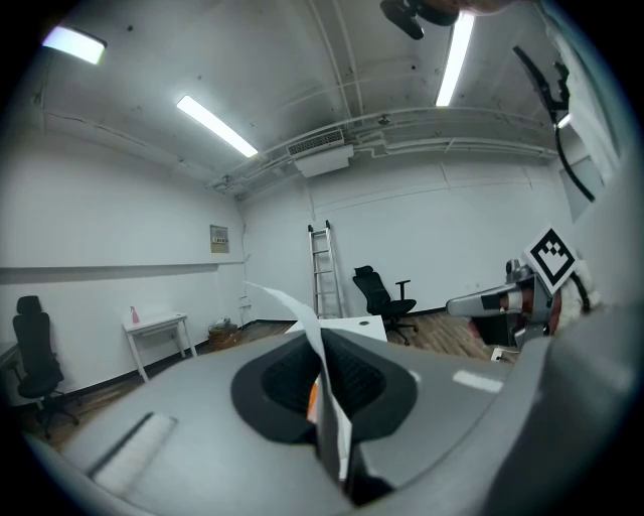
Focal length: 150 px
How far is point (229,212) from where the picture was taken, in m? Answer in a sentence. It's 2.76 m away.
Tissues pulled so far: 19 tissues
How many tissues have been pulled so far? So far, 19 tissues have been pulled.
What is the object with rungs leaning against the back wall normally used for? It is used for climbing up to reach high places.
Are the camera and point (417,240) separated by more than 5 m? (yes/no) no
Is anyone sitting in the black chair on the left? No, it's empty.
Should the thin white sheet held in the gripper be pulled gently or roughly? Gently
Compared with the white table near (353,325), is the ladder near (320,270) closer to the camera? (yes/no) no
